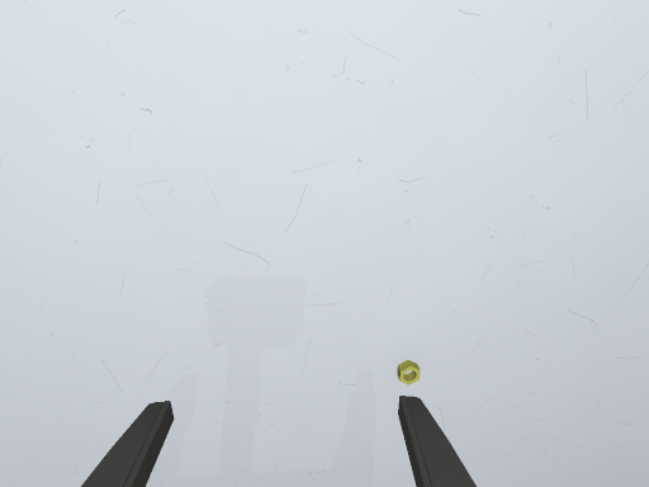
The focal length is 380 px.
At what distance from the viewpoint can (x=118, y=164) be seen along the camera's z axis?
0.141 meters

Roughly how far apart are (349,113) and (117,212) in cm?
9.6

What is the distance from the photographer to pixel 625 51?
14.3 centimetres

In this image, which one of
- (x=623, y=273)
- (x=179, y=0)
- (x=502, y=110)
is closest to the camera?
(x=179, y=0)

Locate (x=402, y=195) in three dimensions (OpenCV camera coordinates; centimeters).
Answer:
(3.2, -1.9, 15.5)

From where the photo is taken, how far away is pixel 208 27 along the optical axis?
128 mm

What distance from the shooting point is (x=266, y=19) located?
5.06 inches

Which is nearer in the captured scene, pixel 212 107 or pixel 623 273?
pixel 212 107

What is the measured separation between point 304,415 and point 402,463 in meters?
0.066

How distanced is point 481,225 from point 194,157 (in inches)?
4.71

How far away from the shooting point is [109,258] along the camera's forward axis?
15.3 centimetres

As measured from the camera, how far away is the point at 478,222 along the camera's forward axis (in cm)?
16.2

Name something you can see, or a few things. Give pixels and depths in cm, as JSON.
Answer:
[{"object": "nut", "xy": [411, 376], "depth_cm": 18.5}]

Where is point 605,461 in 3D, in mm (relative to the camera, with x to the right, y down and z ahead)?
(165, 128, 223)

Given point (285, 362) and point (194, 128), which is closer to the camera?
point (194, 128)

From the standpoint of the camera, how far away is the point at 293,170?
0.483 feet

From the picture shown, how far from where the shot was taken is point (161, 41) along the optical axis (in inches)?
5.04

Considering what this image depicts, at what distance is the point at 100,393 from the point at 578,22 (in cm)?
24.9
